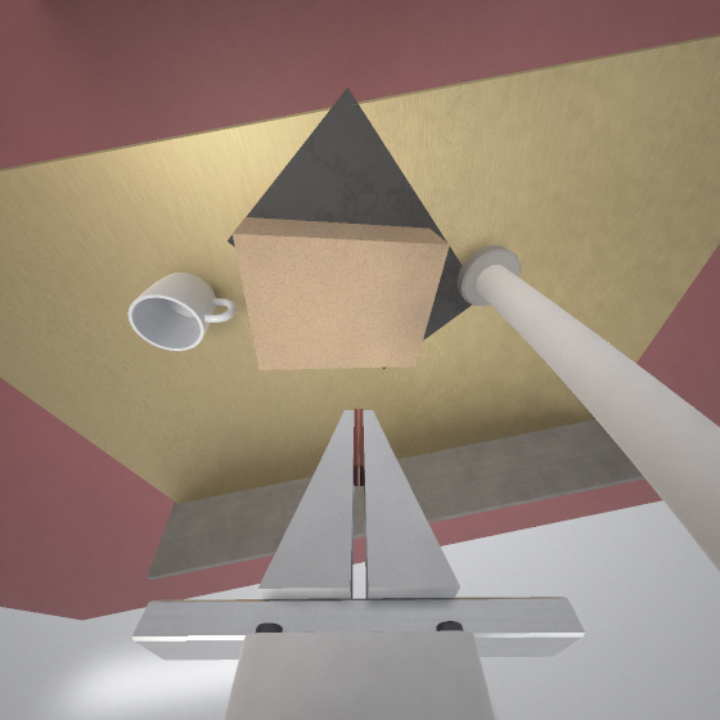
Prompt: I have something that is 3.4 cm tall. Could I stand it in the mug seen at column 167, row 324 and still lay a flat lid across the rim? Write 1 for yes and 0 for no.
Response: 1

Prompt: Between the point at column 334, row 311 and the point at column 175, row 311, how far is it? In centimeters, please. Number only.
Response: 23.7

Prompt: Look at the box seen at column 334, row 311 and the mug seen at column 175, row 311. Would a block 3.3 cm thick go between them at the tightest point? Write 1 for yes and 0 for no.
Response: 0

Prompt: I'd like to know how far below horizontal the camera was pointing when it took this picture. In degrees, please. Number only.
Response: 50

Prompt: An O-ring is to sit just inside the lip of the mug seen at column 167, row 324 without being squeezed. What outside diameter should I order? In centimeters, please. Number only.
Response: 7.1

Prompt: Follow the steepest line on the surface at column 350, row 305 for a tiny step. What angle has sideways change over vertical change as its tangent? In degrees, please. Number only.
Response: 90

